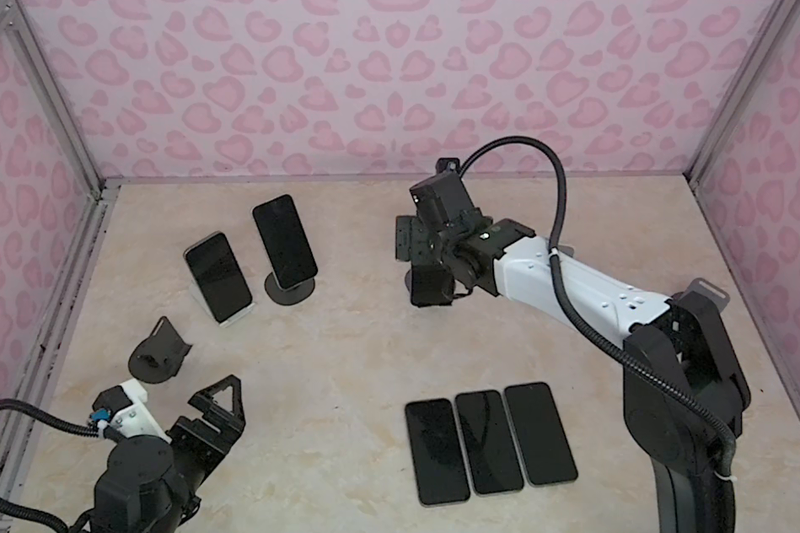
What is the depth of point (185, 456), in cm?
66.4
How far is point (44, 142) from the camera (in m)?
1.097
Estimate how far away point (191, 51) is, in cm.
104.6
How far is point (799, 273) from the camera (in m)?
1.011
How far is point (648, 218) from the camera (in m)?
1.191
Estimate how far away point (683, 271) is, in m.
1.093
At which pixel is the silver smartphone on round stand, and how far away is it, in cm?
(286, 244), 98.7 cm
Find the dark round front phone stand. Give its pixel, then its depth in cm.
(158, 358), 92.2 cm
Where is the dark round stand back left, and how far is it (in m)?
(286, 295), 1.050 m
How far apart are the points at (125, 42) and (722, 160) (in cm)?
110.2
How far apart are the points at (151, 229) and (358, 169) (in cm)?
40.8
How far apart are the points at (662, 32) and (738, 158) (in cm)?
30.5
